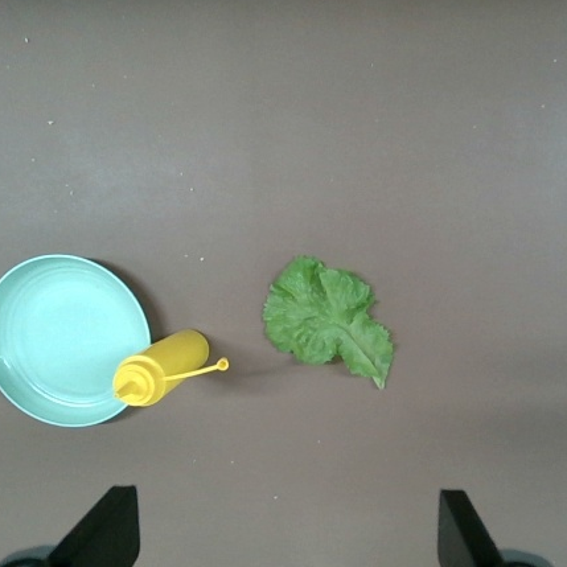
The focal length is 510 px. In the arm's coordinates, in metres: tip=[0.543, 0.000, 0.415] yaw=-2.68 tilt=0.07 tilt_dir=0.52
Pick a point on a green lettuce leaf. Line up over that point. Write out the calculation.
Green lettuce leaf: at (316, 319)
Going straight down, the gripper lands at: (338, 325)
Offset right in the picture: about -0.025 m
Offset up in the picture: about 0.007 m
Picture right, in the arm's axes = (cos(yaw), sin(yaw)) = (cos(-2.68), sin(-2.68)) = (-0.895, -0.445)
Picture up, in the arm's axes = (-sin(yaw), cos(yaw)) = (0.445, -0.895)
Move = offset right * picture right + offset up * picture up = -0.025 * (-0.895, -0.445) + 0.007 * (0.445, -0.895) = (0.025, 0.005) m
Target = tip + move = (0.543, 0.000) + (0.025, 0.005) = (0.568, 0.005) m
Distance to move = sqrt(0.025^2 + 0.005^2) = 0.025 m
Lined up to begin with (within 0.02 m)? 0.025 >= 0.02, so no
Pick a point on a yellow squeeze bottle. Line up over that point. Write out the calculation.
Yellow squeeze bottle: at (155, 372)
Going straight down, the gripper lands at: (338, 325)
Offset right in the picture: about -0.156 m
Offset up in the picture: about -0.022 m
Picture right, in the arm's axes = (cos(yaw), sin(yaw)) = (cos(-2.68), sin(-2.68)) = (-0.895, -0.445)
Picture up, in the arm's axes = (-sin(yaw), cos(yaw)) = (0.445, -0.895)
Move = offset right * picture right + offset up * picture up = -0.156 * (-0.895, -0.445) + (-0.022) * (0.445, -0.895) = (0.130, 0.089) m
Target = tip + move = (0.543, 0.000) + (0.130, 0.089) = (0.673, 0.089) m
Distance to move = sqrt(0.130^2 + 0.089^2) = 0.158 m
Lined up to begin with (within 0.02 m)? 0.158 >= 0.02, so no
